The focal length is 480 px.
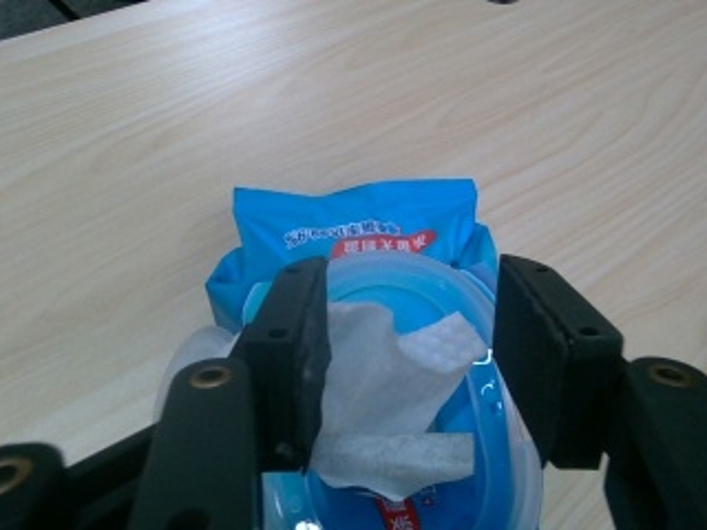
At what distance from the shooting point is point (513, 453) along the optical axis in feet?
0.408

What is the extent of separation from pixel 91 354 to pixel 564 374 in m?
0.202

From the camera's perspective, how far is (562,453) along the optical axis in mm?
75

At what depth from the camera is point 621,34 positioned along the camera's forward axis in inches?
14.13

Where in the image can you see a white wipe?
(394, 387)

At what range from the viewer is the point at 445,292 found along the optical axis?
0.147 m

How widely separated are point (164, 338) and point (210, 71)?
0.551 ft

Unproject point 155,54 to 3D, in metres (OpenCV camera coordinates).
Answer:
(-0.120, -0.128, 0.293)

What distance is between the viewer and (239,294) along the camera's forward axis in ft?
0.563

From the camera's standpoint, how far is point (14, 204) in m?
0.238

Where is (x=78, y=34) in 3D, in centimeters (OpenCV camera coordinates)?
(-16.6, -14.0, 29.3)

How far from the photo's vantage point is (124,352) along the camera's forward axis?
0.212 meters

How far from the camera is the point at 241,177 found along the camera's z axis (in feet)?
0.854

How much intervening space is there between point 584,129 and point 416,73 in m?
0.115

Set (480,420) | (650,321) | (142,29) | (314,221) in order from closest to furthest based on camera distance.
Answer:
(480,420) < (314,221) < (650,321) < (142,29)

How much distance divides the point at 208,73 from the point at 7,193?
4.97 inches

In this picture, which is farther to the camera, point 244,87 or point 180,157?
point 244,87

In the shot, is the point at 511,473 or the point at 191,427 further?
the point at 511,473
